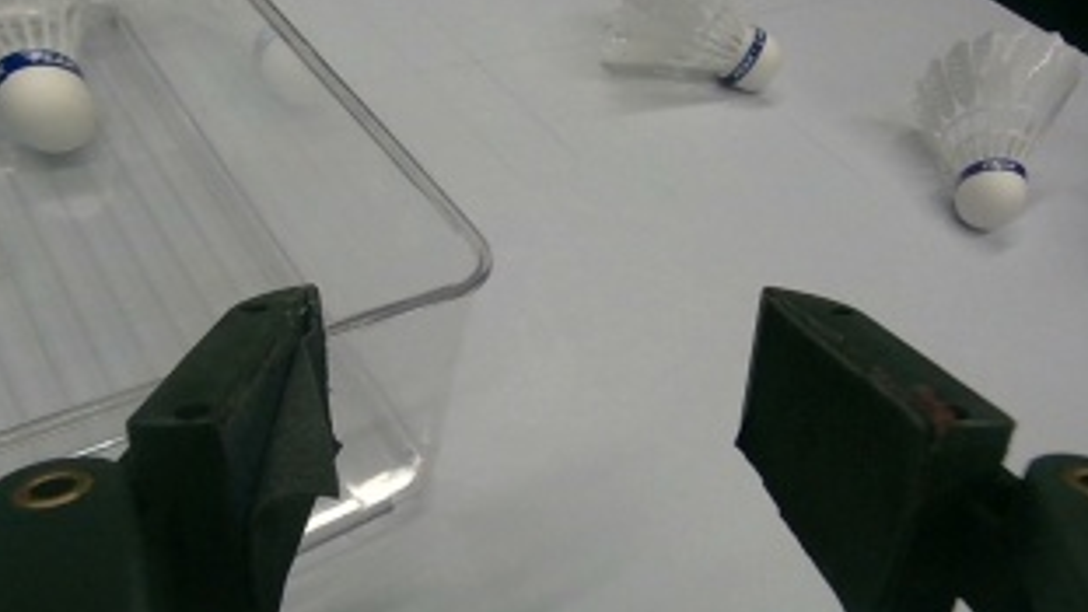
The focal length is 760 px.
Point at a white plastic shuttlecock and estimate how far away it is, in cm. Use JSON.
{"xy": [998, 85], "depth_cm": 31.8}
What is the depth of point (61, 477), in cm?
7.5
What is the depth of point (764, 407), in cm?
10.4
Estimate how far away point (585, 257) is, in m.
0.265
